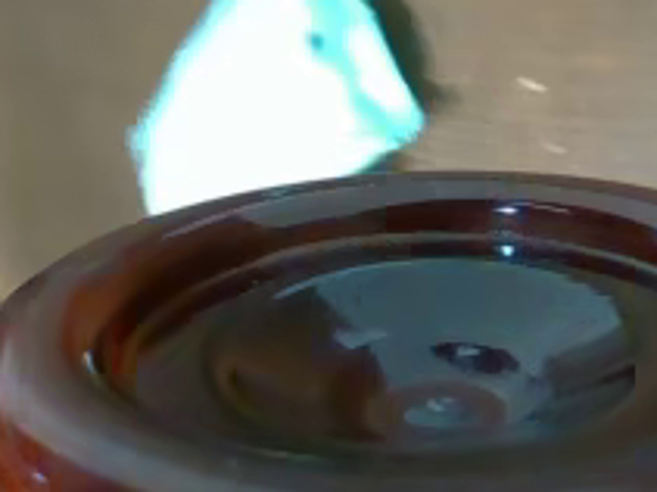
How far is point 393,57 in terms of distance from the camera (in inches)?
11.72

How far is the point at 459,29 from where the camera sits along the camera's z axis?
0.278 m

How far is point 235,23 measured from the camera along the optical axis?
0.315m

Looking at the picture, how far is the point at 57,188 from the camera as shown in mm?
463

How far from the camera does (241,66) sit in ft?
1.022

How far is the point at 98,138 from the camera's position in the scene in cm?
43.0

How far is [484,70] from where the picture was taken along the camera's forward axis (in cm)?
27.3

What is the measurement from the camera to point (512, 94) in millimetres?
266

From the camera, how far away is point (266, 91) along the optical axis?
0.303 m
